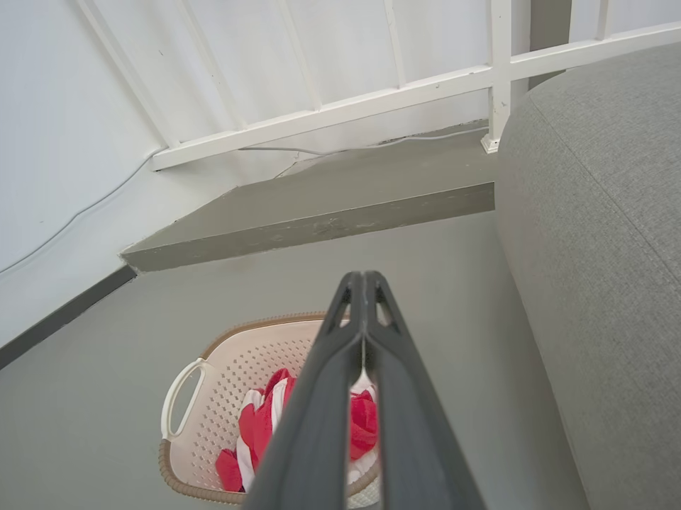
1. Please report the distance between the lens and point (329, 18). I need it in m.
0.847 metres.
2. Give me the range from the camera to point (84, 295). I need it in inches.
36.3 inches.
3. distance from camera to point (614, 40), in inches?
24.8 inches.
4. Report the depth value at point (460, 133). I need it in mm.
890 millimetres.
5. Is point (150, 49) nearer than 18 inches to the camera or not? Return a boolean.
False
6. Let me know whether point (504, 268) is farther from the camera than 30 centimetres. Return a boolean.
True
